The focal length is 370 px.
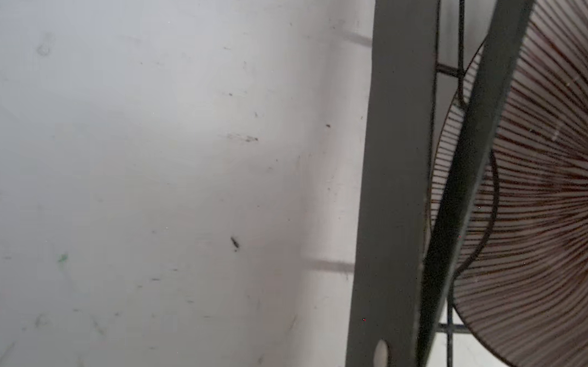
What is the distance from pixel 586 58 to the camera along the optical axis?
4.49 inches

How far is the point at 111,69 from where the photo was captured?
0.147 meters

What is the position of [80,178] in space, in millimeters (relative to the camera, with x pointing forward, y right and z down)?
(137, -67, 0)

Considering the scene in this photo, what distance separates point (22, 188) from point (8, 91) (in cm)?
3.0

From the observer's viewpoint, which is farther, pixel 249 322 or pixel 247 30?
pixel 247 30

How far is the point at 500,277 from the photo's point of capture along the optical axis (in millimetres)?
118

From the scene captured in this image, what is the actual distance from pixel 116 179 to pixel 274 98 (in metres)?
0.060

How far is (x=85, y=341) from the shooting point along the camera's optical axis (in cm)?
12.5

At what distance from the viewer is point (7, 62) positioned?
14.3cm

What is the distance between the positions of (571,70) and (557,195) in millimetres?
41

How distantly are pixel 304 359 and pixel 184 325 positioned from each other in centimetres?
4.2

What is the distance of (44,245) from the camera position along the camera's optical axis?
131mm

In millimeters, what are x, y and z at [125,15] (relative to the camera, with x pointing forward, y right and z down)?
(152, -56, -53)

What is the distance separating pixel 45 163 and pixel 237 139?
5.9 centimetres

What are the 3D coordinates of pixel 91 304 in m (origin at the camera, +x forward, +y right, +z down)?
(0.128, -0.062, 0.037)

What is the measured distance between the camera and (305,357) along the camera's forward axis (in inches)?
5.15

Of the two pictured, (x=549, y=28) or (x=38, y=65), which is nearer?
(x=549, y=28)

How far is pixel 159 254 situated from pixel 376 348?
85mm

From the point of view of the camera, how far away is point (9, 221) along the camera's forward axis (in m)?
0.132

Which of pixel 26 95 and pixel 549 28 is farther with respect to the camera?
pixel 26 95

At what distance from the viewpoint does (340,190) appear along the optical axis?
0.146m
